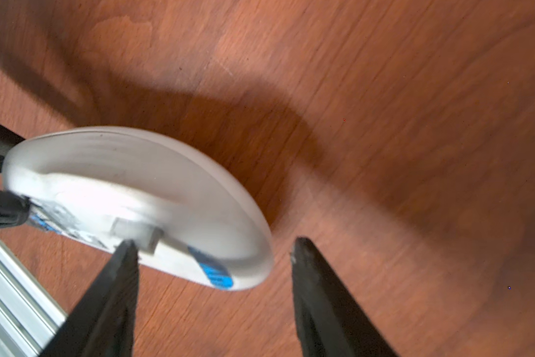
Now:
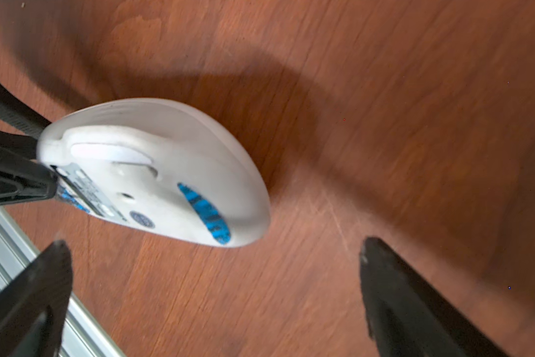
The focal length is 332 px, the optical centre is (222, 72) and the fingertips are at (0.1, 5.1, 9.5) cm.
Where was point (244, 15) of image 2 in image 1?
[251, 33]
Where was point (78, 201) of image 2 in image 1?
[49, 224]
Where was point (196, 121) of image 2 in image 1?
[198, 167]
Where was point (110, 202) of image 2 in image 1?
[91, 234]
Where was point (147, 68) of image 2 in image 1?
[134, 75]
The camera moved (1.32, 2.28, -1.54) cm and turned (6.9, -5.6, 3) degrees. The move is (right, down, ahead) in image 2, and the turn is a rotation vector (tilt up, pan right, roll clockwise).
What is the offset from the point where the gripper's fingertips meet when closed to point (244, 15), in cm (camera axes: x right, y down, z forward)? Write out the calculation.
Match in image 1: (251, 33)
Lens distortion: small
Without the rotation = (251, 33) rotated by (-6.9, 5.6, -3) degrees = (283, 71)
Parallax in y = 71 - 15 = 56 px
Pixels from centre = 71 - 72 = -1 px
Depth = (focal length * move down - pixels from centre * move ahead) / parallax = (332 * 2.28 - (-1) * (-1.54)) / 56 = (756.96 - 1.54) / 56 = 755.42 / 56 = 13.5 cm
Right of the camera = (x - centre x) * depth / focal length = (244 - 222) * 13.5 / 332 = 0.9 cm
Down from the camera = (y - centre y) * depth / focal length = (15 - 72) * 13.5 / 332 = -2.3 cm
From the fingertips = (right, down, depth) - fingertips = (0.9, -2.3, 13.5) - (0.1, 5.1, 9.5) = (0.8, -7.4, 4.0) cm
Is that point where the fingertips would close? no
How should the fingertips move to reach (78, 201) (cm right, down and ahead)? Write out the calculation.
Match in image 1: (49, 224)
Lens distortion: small
Without the rotation = (49, 224) rotated by (-6.9, 5.6, -3) degrees = (88, 276)
Parallax in y = 276 - 201 = 75 px
Pixels from centre = 276 - 72 = 204 px
Depth = (focal length * move down - pixels from centre * move ahead) / parallax = (332 * 2.28 - 204 * (-1.54)) / 75 = (756.96 - (-314.16)) / 75 = 1071.12 / 75 = 14.3 cm
Right of the camera ≈ -6.2 cm
Down from the camera ≈ 5.2 cm
From the fingertips = (right, down, depth) - fingertips = (-6.2, 5.2, 14.3) - (0.1, 5.1, 9.5) = (-6.3, 0.1, 4.8) cm
Is that point where the fingertips would close? no
